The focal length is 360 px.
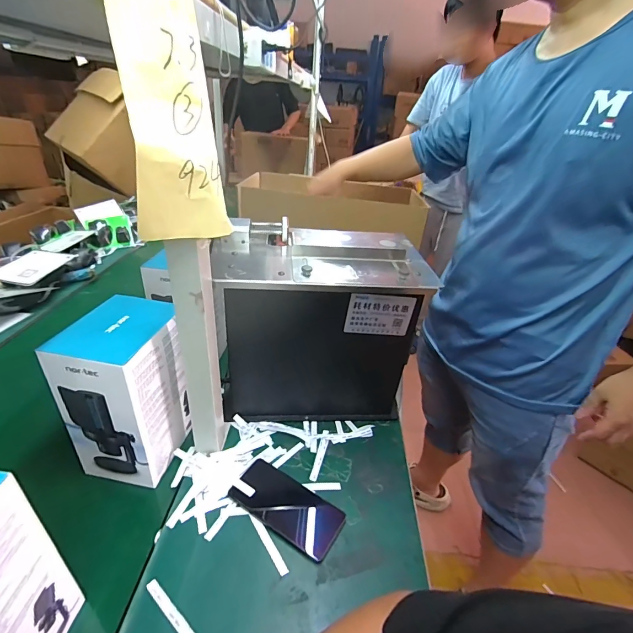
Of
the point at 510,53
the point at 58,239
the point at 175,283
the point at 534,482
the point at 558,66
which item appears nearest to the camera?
the point at 175,283

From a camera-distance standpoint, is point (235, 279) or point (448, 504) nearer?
point (235, 279)

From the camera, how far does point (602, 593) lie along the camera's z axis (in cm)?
116.6

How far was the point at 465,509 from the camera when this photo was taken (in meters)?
1.363

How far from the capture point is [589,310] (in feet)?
2.044

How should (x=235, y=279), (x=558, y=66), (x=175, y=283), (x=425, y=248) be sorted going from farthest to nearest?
(x=425, y=248)
(x=558, y=66)
(x=235, y=279)
(x=175, y=283)

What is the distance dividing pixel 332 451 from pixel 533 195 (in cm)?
54.5

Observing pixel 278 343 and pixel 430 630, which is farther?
pixel 278 343

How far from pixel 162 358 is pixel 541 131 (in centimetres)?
68.2

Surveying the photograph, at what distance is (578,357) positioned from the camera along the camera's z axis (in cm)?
64.2

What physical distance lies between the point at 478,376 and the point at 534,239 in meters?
0.303

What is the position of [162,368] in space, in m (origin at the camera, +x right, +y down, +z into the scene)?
(-0.214, 0.072, 0.499)

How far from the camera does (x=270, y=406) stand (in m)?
0.679

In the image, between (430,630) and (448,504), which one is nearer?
(430,630)

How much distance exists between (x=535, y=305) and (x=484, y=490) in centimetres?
49.7

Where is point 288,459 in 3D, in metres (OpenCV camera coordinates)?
(-0.045, 0.232, 0.583)

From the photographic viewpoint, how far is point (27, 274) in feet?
3.224

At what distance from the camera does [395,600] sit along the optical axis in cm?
36.3

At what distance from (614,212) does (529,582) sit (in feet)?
4.199

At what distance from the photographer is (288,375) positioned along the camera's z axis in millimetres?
693

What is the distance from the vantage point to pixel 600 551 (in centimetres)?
139.0

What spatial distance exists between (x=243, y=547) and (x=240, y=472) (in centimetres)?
10.5

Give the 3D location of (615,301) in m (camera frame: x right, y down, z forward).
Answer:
(0.506, -0.026, 0.609)
